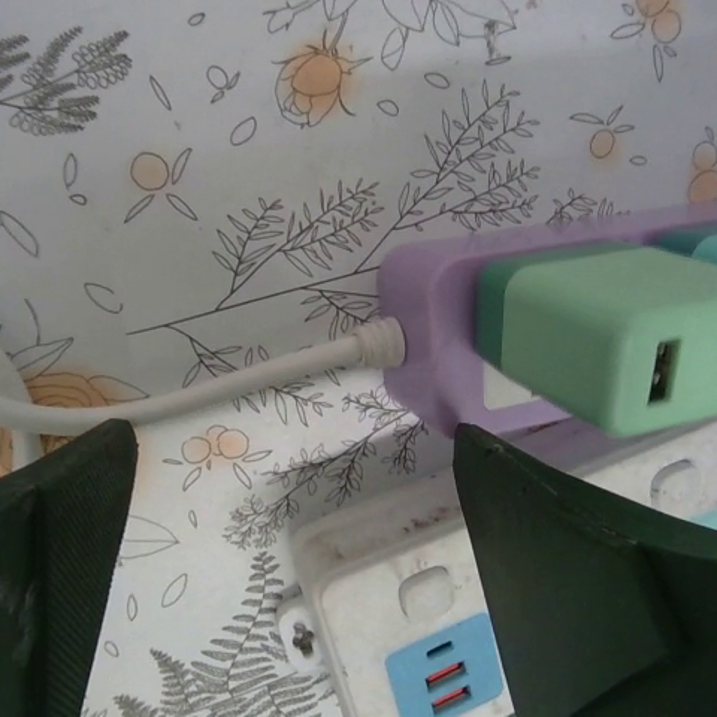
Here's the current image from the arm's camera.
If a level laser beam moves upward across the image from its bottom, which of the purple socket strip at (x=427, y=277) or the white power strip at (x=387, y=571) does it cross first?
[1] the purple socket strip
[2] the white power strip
[2] the white power strip
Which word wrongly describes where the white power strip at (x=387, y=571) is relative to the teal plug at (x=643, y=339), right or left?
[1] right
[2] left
[1] right
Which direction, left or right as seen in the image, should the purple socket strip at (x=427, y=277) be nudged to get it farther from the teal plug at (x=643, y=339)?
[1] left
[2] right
[1] left
